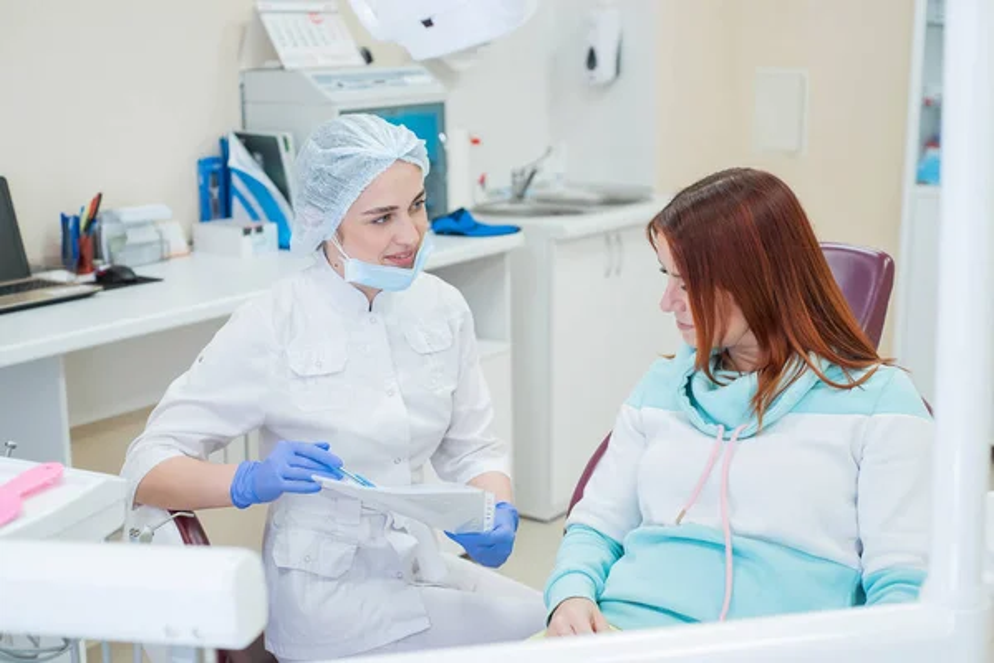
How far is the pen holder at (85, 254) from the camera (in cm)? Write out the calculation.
Edge pixels: (85, 234), (85, 274)
Actual size ≈ 9.0 cm
Size in the image = 274 − 234 = 40 px
Focal length ≈ 1220 px
Distance from the camera = focal length × actual size / size in the image = 1220 × 9.0 / 40 = 274.5 cm
